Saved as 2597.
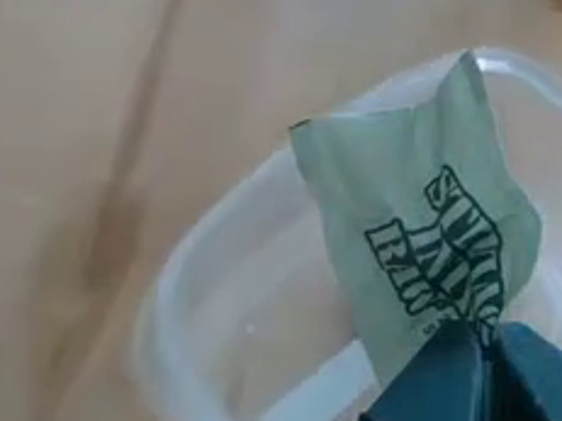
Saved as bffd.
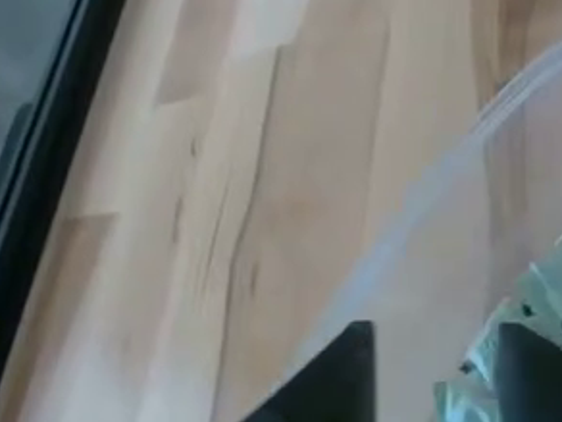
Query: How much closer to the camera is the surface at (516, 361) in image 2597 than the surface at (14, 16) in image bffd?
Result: 275.9 centimetres
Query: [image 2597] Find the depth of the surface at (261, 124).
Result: 24.8 centimetres
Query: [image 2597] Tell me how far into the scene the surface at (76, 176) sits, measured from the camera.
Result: 22.3 centimetres
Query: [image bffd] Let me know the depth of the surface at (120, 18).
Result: 37.3 centimetres
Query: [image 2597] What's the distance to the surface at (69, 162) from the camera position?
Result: 22.5 centimetres
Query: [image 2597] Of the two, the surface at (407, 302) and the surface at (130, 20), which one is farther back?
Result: the surface at (130, 20)
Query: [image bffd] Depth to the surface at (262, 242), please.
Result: 23.3 centimetres
